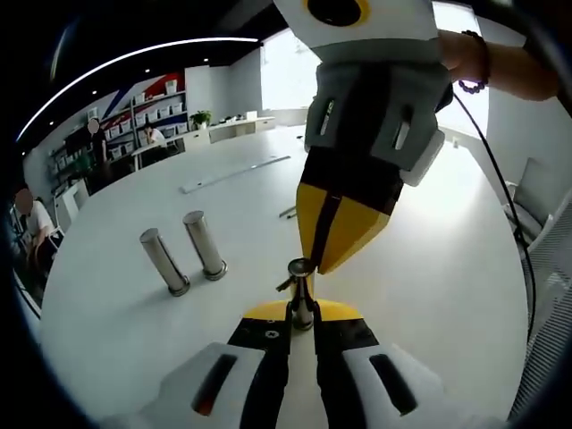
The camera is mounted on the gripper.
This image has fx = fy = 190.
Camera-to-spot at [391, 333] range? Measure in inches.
4.4 inches.
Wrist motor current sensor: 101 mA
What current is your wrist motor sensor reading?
My wrist motor current sensor reads 101 mA.
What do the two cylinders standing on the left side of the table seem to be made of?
They seem to be made of shiny metal.
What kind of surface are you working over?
A large white tabletop.
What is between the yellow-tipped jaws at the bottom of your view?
A small, shiny metal post is between the jaws.
